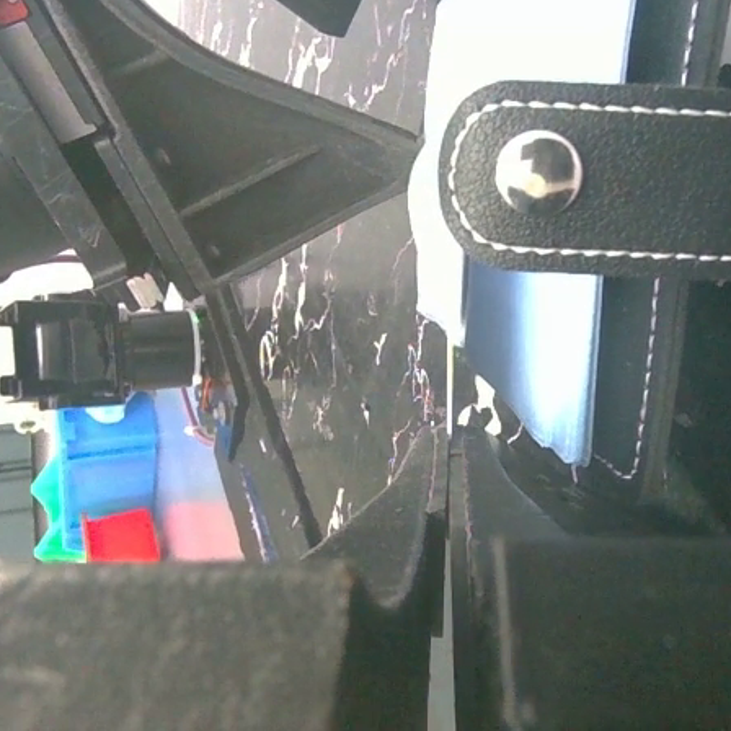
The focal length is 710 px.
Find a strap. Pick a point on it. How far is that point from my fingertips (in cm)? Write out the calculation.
Where the fingertips would meet: pixel (452, 437), depth ≈ 14.9 cm
Strap: pixel (615, 180), depth ≈ 9.6 cm
Ahead = object depth - fingertip depth = 9.6 - 14.9 = -5.3 cm
Right of the fingertips ≈ 2.3 cm
Down from the fingertips ≈ -4.2 cm
Straight-line distance = sqrt(ahead^2 + right^2 + down^2) = sqrt((-5.3)^2 + 2.3^2 + (-4.2)^2) = 7.1 cm
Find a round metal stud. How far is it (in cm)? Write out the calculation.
Pixel: (539, 172)
Opposite edges: (495, 172), (581, 172)
Size in pixels = 581 - 495 = 86 px
Real size ≈ 1.2 cm
Depth = focal length * real size / size in pixels = 710 * 1.2 / 86 = 9.9 cm
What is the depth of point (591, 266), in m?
0.10
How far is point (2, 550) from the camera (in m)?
2.34
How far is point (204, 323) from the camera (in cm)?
56.1
